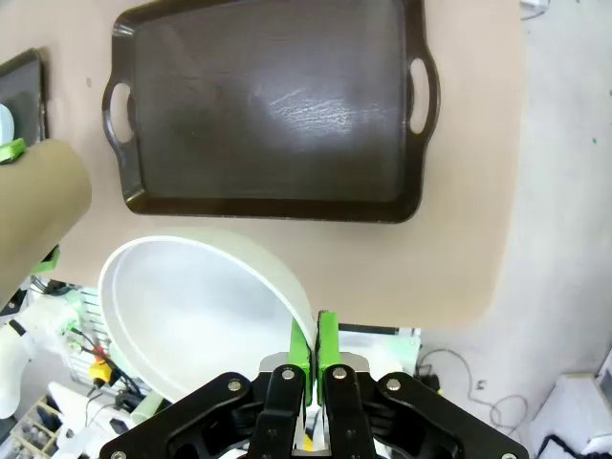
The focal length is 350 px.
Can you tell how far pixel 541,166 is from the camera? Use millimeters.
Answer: About 1140 millimeters.
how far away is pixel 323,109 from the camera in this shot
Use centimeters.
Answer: About 37.5 centimeters.
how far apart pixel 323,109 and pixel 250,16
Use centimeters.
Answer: About 14.6 centimeters.
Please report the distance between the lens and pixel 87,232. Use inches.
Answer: About 20.1 inches.
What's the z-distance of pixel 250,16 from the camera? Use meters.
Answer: About 0.349 meters.
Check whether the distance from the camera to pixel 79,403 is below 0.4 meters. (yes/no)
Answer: No.
